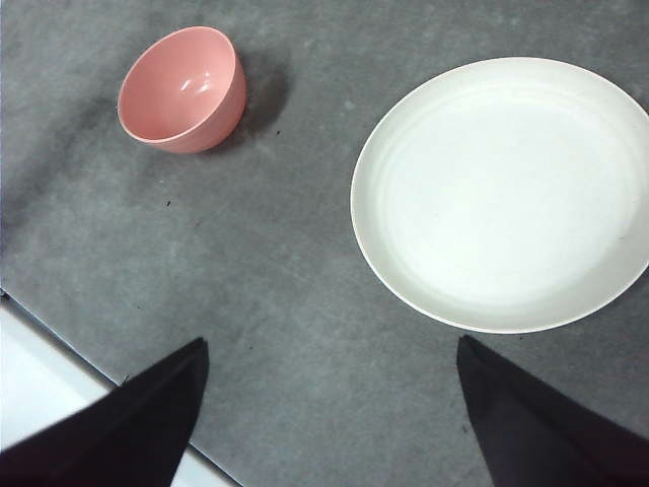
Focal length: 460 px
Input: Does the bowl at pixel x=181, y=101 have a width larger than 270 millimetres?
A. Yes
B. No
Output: B. No
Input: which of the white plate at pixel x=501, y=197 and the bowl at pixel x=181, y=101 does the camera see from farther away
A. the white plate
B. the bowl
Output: B. the bowl
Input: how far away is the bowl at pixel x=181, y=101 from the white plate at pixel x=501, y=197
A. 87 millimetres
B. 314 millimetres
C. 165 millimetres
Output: B. 314 millimetres
